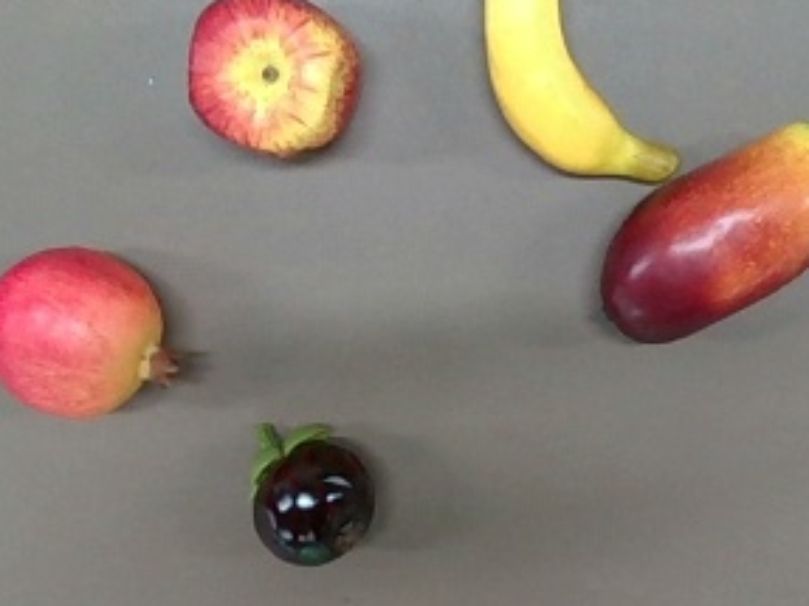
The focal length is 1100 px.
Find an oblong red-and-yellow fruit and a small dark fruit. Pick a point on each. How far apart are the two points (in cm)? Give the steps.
Oblong red-and-yellow fruit: pixel (723, 235), depth ≈ 46.4 cm
Small dark fruit: pixel (314, 500), depth ≈ 50.4 cm
Difference across the image ≈ 21.3 cm
Depth difference = 50.4 − 46.4 = 4.0 cm
Straight-line distance = √(difference across the image² + depth difference²) = √(21.3² + 4.0²) = 21.7 cm
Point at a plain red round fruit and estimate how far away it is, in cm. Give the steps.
Location: (77, 331)
Edges: (48, 252), (103, 415)
Size in the image = √((103 − 48)² + (415 − 252)²) = 172 px
True size ≈ 7.5 cm
Distance from the camera = focal length × true size ÷ size in the image = 1100 × 7.5 ÷ 172 = 48.0 cm
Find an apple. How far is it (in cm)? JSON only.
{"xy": [274, 74], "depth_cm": 44.3}
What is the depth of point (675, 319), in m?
0.481
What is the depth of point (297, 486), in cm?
50.5
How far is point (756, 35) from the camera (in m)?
0.492
